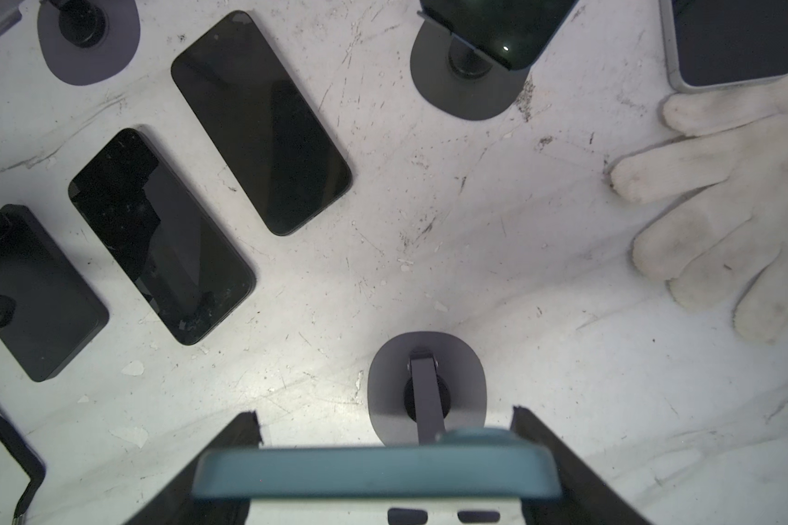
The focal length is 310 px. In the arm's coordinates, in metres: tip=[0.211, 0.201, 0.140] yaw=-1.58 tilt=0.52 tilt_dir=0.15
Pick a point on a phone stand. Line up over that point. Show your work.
Phone stand: at (427, 382)
Going straight down, the gripper lands at: (397, 336)
Offset right in the image ≈ 0.019 m
Offset up in the image ≈ -0.020 m
Image right, in the arm's axes = (cos(yaw), sin(yaw)) = (cos(-1.58), sin(-1.58)) = (-0.009, -1.000)
Image up, in the arm's axes = (-sin(yaw), cos(yaw)) = (1.000, -0.009)
Move = offset right · image right + offset up · image up = 0.019 · (-0.009, -1.000) + (-0.020) · (1.000, -0.009) = (-0.020, -0.019) m
Goal = tip + move = (0.211, 0.201) + (-0.020, -0.019) = (0.191, 0.182) m
Length of the move = √((-0.020)² + (-0.019)²) = 0.028 m
Lined up before moving (within 0.02 m)? 0.028 ≥ 0.02, so no
